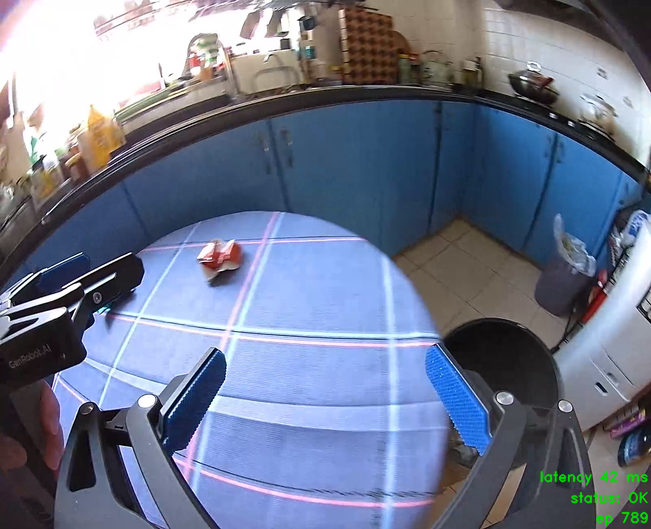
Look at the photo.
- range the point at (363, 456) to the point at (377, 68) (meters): 1.399
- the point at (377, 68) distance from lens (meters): 0.895
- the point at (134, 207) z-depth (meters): 0.429
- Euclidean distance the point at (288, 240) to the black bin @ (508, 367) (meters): 0.416
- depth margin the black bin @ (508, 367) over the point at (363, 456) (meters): 0.158
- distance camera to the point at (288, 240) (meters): 0.359
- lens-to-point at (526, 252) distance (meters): 1.041
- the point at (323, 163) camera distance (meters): 0.663
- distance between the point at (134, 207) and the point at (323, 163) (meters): 0.512
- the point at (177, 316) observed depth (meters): 0.278
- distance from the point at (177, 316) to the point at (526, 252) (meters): 1.510
